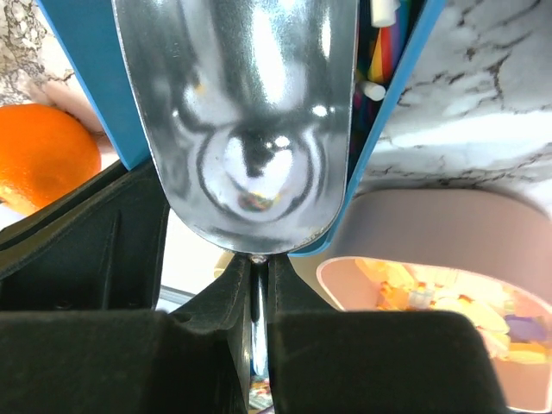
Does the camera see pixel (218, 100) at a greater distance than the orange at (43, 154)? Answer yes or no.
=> No
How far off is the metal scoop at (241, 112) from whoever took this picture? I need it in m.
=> Around 0.090 metres
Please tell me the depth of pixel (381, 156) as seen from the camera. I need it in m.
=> Around 0.149 metres
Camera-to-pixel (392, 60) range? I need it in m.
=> Around 0.082 metres
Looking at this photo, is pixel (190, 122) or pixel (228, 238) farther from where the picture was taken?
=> Pixel (228, 238)
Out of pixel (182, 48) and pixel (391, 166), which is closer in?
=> Pixel (182, 48)
